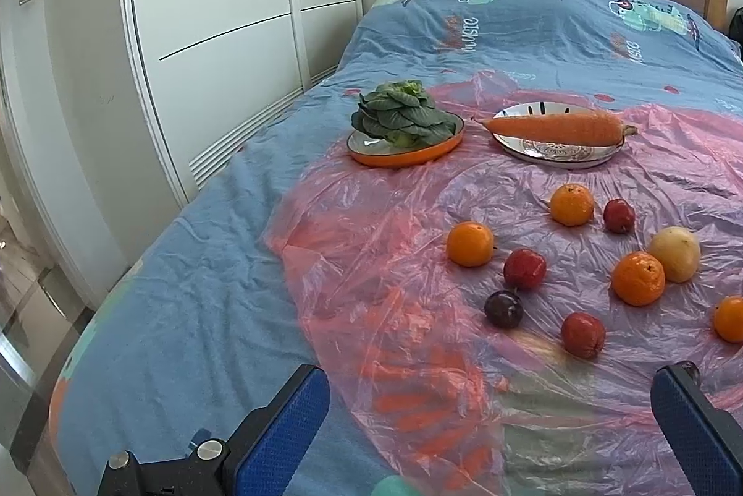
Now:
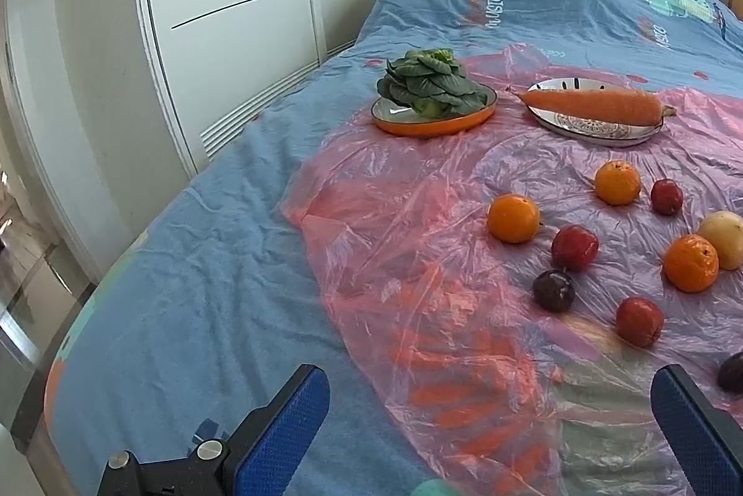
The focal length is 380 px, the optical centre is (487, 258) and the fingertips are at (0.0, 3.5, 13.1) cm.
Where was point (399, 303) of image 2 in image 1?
[365, 323]
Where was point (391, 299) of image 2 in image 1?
[358, 320]
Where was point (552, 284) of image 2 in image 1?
[500, 304]
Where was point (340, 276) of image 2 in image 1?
[315, 301]
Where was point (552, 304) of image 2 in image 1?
[500, 321]
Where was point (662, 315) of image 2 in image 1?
[604, 328]
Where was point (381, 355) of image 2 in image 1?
[349, 369]
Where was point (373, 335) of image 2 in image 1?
[343, 352]
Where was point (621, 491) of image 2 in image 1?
[559, 488]
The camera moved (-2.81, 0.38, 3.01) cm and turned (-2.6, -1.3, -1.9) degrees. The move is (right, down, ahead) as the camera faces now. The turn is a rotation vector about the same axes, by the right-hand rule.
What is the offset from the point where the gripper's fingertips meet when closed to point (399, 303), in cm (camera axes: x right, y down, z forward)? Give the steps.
Same point in image 1: (365, 323)
Lens distortion: too large to triangulate
Depth ≈ 24.4 cm
Right of the camera ≈ -5.8 cm
Down from the camera ≈ 3.0 cm
Offset = (right, down, depth) - fingertips = (-5.8, 3.0, 24.4) - (0.0, 3.5, 13.1) = (-5.8, -0.5, 11.3) cm
Between the fingers? no
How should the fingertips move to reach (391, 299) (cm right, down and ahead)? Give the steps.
Same point in image 1: (358, 320)
Lens distortion: too large to triangulate
Depth ≈ 24.7 cm
Right of the camera ≈ -6.4 cm
Down from the camera ≈ 2.7 cm
Offset = (right, down, depth) - fingertips = (-6.4, 2.7, 24.7) - (0.0, 3.5, 13.1) = (-6.4, -0.8, 11.6) cm
Between the fingers? no
